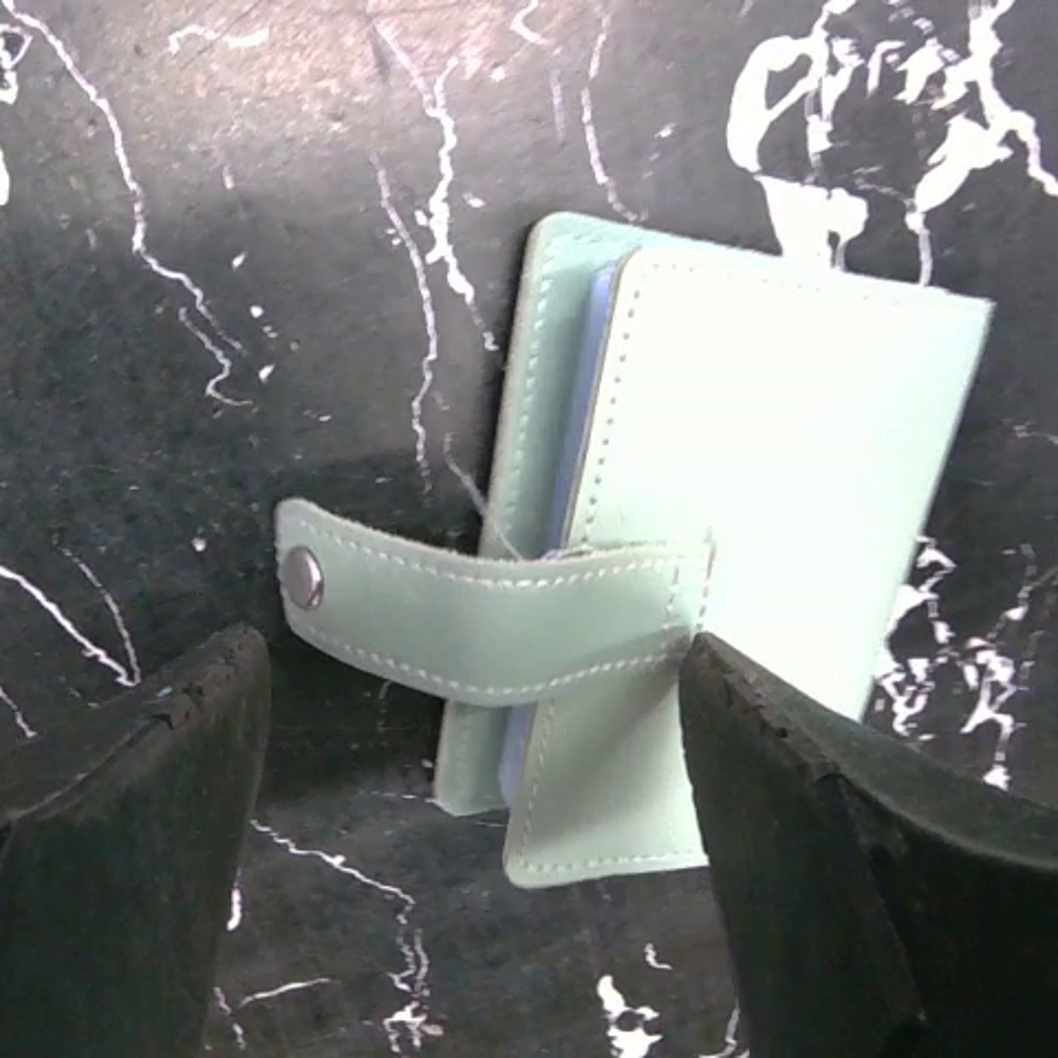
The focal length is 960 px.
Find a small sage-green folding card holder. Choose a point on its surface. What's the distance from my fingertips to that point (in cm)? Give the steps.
Where the fingertips would meet: at (470, 652), depth: about 14.9 cm
Small sage-green folding card holder: at (719, 519), depth: about 15.0 cm
Ahead = object depth - fingertip depth = 15.0 - 14.9 = 0.1 cm
Right of the fingertips: about 3.9 cm
Down from the fingertips: about -2.1 cm
Distance = sqrt(ahead^2 + right^2 + down^2) = sqrt(0.1^2 + 3.9^2 + (-2.1)^2) = 4.4 cm
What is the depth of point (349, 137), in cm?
13.9
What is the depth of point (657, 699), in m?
0.152
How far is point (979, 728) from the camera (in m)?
0.208
